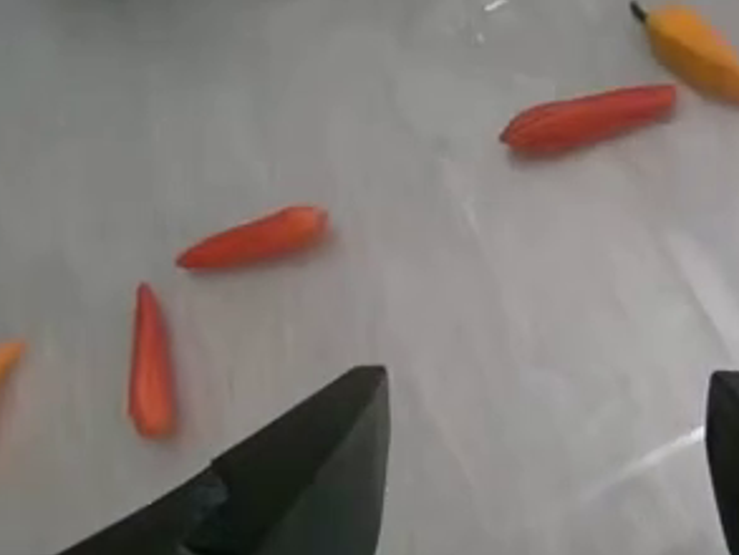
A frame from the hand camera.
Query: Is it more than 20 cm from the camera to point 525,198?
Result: yes
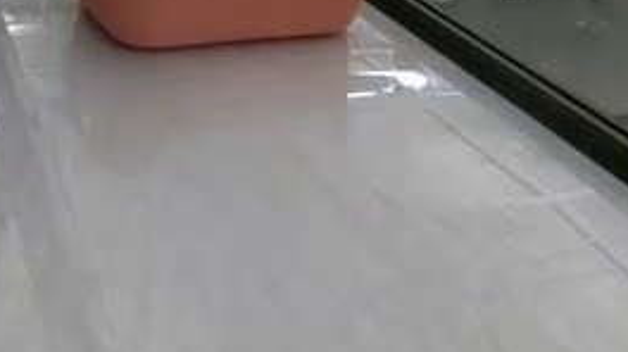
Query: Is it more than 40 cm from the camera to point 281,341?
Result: no
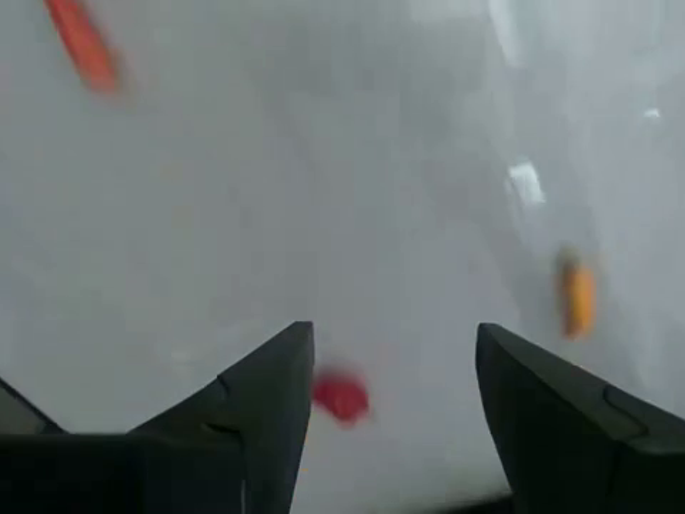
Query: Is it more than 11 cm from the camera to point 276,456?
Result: no
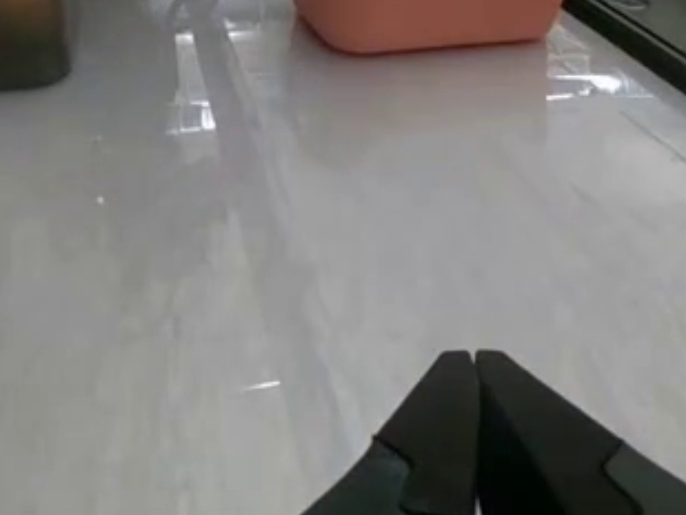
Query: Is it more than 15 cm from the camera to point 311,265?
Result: yes
